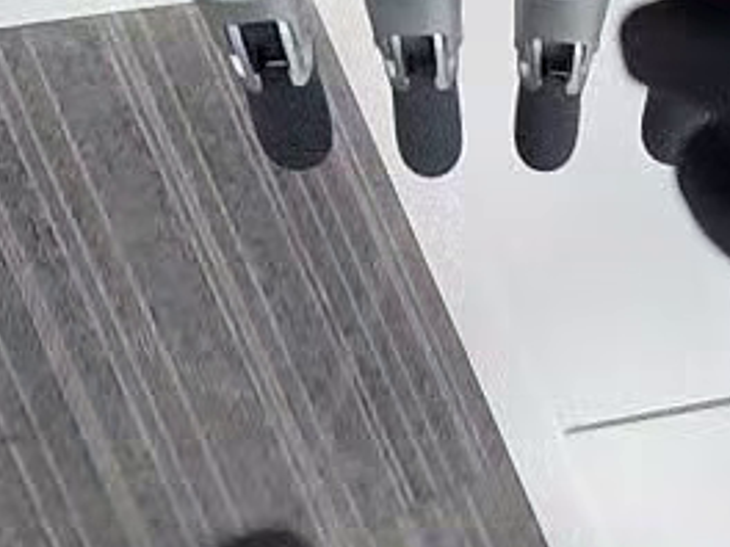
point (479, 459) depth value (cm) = 69.9
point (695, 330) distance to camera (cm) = 46.4
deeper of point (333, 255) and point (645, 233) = point (333, 255)
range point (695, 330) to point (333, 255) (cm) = 31.8
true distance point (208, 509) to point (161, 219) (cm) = 21.0
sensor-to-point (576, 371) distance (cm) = 60.3
